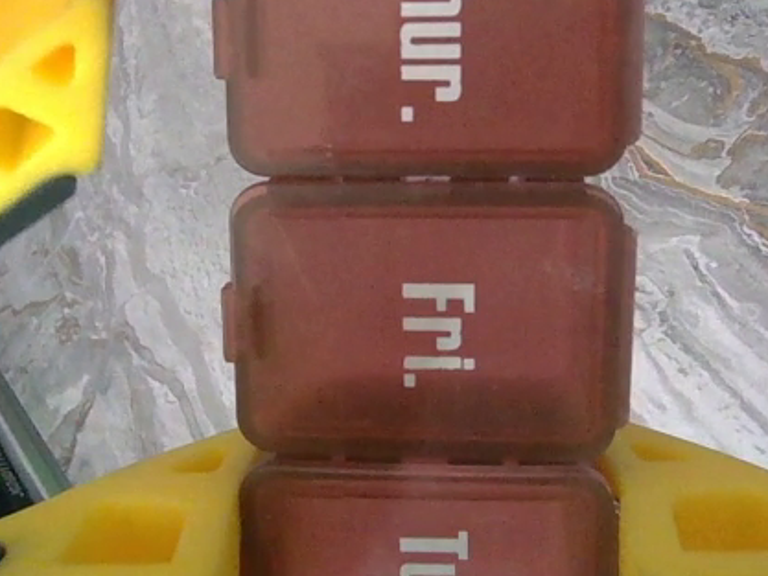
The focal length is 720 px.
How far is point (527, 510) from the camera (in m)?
0.070
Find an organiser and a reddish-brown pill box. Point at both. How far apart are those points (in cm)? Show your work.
Organiser: at (441, 319), depth ≈ 6.9 cm
Reddish-brown pill box: at (444, 24), depth ≈ 6.6 cm
Gap across the image ≈ 2.8 cm
Depth gap = 6.9 - 6.6 = 0.3 cm
Straight-line distance = √(gap across the image² + depth gap²) = √(2.8² + 0.3²) = 2.8 cm
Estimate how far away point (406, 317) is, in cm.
7.0
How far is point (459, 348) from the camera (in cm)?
6.9
